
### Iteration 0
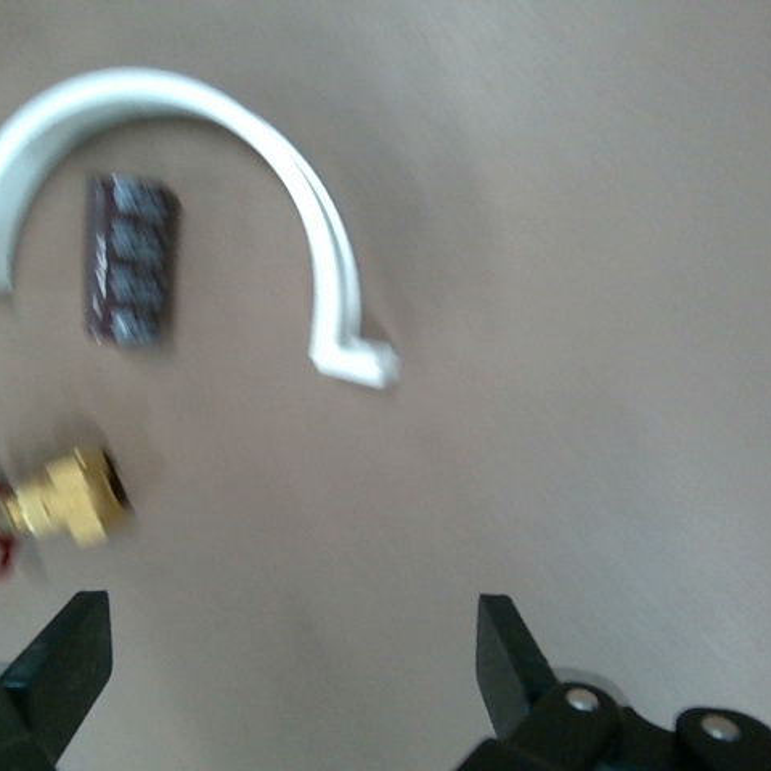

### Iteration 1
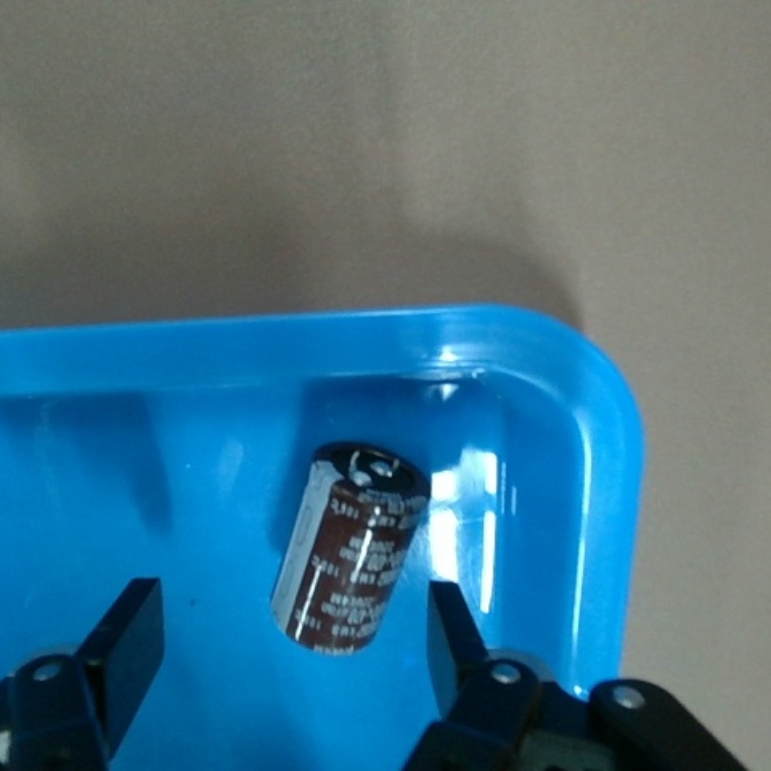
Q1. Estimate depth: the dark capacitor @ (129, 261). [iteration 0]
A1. The estimated depth of the dark capacitor @ (129, 261) from the camera is 23.2 cm.

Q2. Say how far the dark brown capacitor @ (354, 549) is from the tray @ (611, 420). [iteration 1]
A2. The estimated distance from the tray @ (611, 420) to the dark brown capacitor @ (354, 549) is 6.3 cm.

